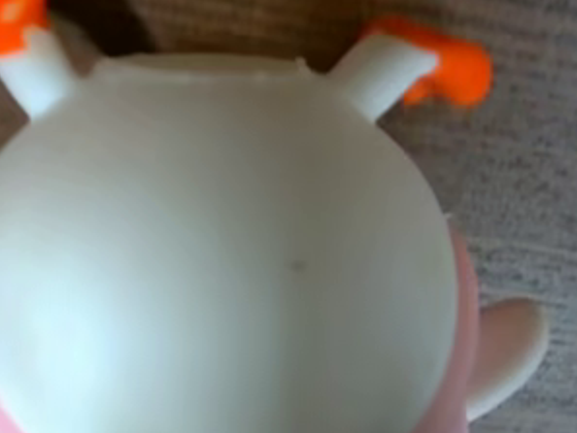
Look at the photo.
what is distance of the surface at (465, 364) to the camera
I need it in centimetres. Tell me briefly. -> The estimated depth of the surface at (465, 364) from the camera is 7.0 cm.
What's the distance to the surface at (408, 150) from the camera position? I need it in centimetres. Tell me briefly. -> The surface at (408, 150) is at a depth of 8.8 cm.
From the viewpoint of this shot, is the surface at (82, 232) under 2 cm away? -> No.
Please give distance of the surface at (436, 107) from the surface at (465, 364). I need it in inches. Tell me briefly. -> The surface at (436, 107) and the surface at (465, 364) are 1.3 in apart.
